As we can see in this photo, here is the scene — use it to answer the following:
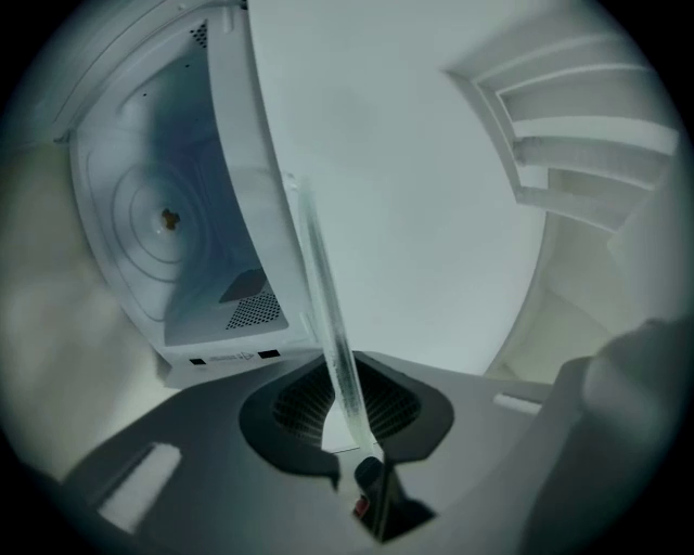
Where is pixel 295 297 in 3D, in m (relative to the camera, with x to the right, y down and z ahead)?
(-0.040, 0.017, 0.126)

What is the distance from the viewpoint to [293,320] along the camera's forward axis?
136mm

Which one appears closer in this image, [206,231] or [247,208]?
[247,208]

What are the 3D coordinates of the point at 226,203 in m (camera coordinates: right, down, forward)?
(-0.246, -0.149, 0.276)

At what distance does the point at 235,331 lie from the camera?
0.14m

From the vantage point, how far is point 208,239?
26.3cm

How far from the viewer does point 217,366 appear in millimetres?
149

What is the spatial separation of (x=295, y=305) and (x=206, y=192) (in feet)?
1.08

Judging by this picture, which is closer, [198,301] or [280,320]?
[280,320]

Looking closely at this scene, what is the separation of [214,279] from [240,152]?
0.27 metres

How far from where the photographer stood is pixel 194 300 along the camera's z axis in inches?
7.83

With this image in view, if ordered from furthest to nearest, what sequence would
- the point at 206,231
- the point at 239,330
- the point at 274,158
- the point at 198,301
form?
the point at 206,231 → the point at 198,301 → the point at 239,330 → the point at 274,158

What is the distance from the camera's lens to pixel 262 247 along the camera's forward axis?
4.06 inches

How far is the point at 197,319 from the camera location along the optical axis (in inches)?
6.51

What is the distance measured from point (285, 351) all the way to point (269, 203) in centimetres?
13.7

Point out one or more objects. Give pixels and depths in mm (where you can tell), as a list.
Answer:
- microwave (234, 352): 144 mm
- turntable plate (324, 304)

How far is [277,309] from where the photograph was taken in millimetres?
165
